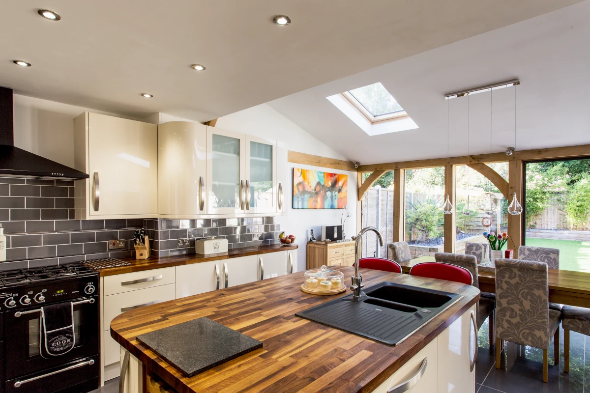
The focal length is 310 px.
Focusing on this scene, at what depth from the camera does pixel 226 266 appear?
324 cm

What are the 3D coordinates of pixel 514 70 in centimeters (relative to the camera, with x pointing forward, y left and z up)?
(307, -215, 124)

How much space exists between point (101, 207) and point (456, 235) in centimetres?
520

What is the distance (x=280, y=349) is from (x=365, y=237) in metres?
5.31

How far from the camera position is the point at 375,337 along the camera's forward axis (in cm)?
121

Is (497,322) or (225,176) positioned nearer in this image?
(497,322)

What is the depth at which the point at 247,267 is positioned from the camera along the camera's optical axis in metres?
3.45

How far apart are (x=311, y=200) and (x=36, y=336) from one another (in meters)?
3.91

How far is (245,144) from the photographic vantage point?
3.56m

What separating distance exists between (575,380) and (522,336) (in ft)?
1.54

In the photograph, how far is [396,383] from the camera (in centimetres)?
109

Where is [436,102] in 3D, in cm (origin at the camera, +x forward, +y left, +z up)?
(385, -174, 116)

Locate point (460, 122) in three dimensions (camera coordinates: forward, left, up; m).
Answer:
(4.17, -2.20, 0.99)

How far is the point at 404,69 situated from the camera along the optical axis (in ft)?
11.1

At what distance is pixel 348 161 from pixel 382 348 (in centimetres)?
531

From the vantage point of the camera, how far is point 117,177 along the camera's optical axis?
2818 millimetres

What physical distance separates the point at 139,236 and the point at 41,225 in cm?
79

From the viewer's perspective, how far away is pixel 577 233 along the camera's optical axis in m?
4.33

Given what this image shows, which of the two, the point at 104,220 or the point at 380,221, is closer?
the point at 104,220

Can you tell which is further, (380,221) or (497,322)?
(380,221)

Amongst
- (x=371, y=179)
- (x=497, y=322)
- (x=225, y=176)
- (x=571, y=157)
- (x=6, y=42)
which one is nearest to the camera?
(x=6, y=42)

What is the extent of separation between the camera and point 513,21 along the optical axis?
5.21 feet

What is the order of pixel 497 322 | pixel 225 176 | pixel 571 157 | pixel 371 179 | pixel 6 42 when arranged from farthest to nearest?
pixel 371 179 → pixel 571 157 → pixel 225 176 → pixel 497 322 → pixel 6 42
